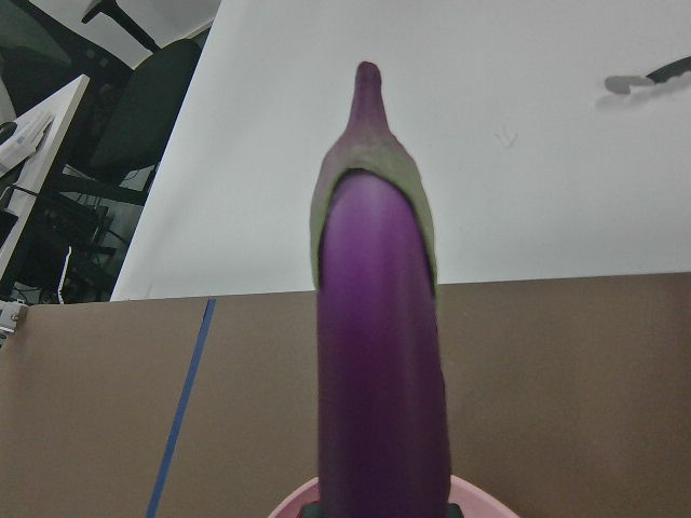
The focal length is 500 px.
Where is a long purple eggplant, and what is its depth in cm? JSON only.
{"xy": [384, 464], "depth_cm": 10.2}
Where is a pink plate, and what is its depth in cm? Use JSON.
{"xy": [466, 495], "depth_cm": 20.5}
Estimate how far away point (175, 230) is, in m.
0.701
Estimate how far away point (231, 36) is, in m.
0.846
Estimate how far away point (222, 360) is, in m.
0.373
